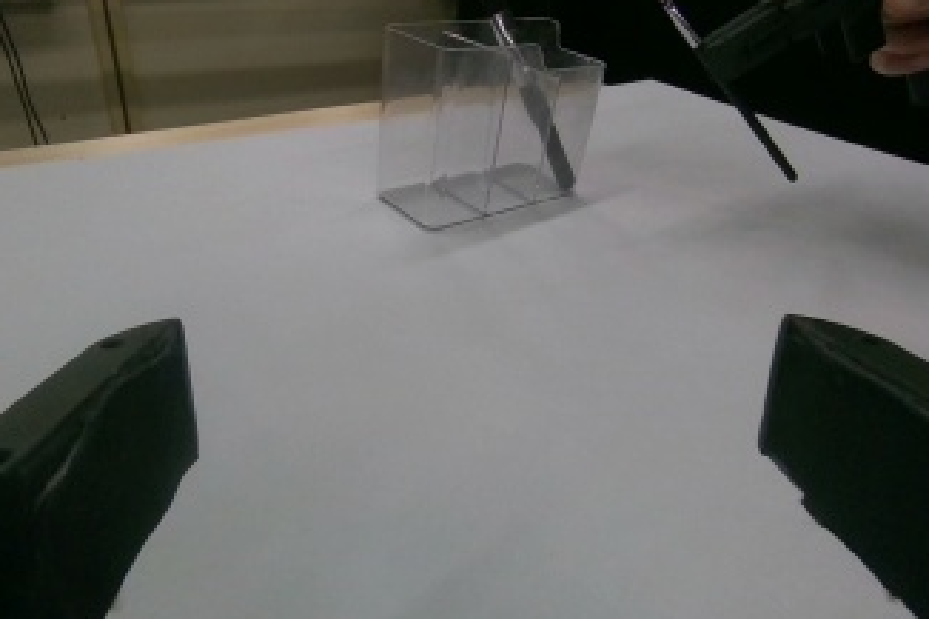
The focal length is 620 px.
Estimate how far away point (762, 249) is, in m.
0.372
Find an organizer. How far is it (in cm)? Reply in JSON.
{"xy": [488, 104], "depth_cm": 32.9}
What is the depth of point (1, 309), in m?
0.265
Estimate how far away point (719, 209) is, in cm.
41.8
